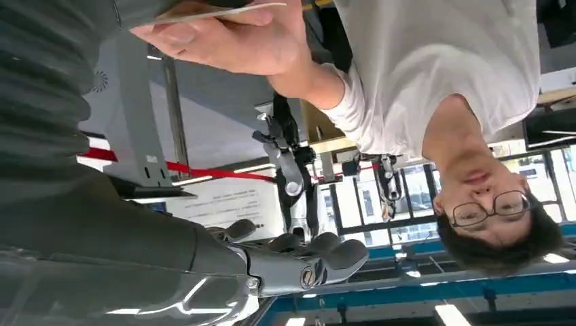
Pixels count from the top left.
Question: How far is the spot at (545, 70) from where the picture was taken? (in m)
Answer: 2.17

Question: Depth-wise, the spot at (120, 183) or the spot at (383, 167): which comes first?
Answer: spot at (120, 183)

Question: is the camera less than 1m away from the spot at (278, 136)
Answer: No.

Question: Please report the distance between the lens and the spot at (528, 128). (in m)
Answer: 2.53

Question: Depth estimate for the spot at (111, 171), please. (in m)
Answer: 1.18

